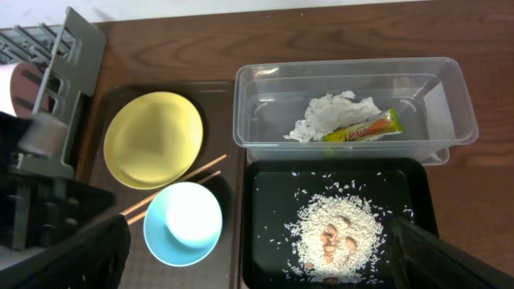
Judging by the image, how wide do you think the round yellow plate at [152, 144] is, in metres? 0.19 m
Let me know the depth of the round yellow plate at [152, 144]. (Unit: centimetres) 48 cm
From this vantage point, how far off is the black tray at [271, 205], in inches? 17 in
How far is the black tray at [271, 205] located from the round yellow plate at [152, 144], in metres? 0.25 m
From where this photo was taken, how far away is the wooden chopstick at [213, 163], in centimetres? 46 cm
